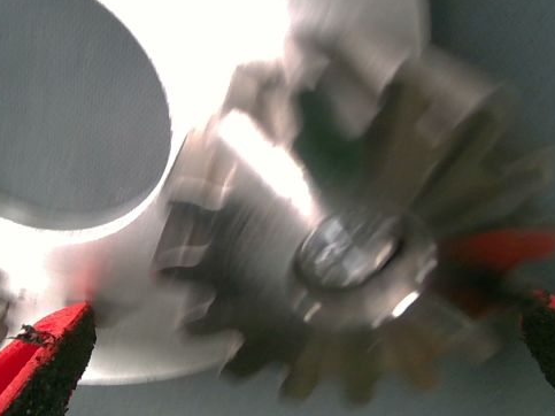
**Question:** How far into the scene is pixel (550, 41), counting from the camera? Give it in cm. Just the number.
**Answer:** 7.9

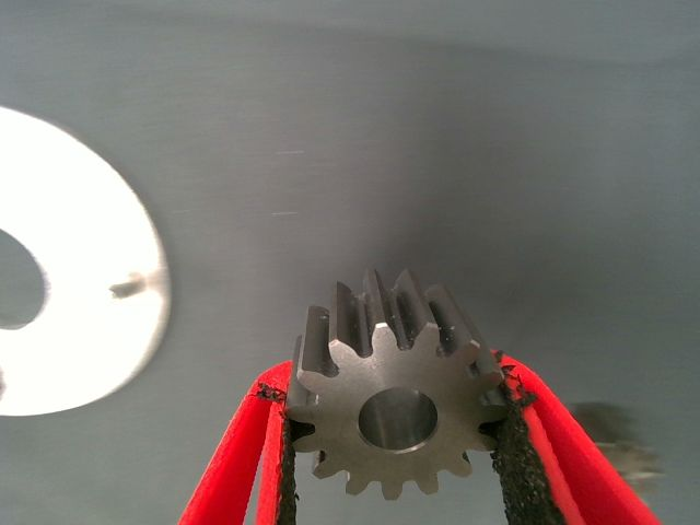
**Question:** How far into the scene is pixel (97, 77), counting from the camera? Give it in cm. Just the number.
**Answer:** 16.0

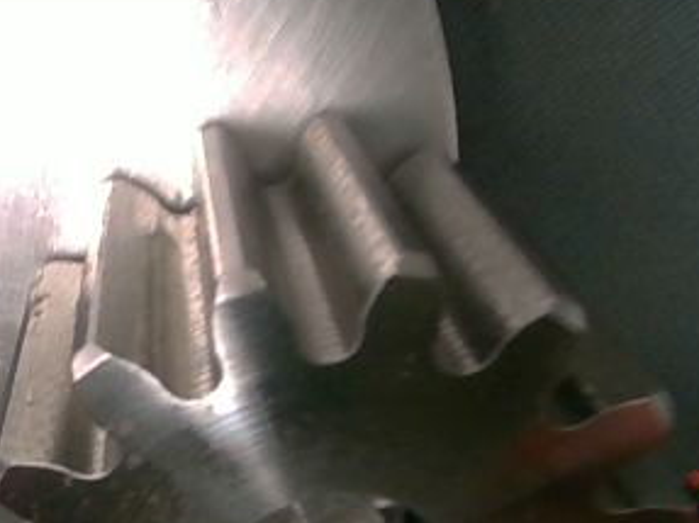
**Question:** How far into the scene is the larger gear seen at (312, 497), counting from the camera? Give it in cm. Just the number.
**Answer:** 6.8

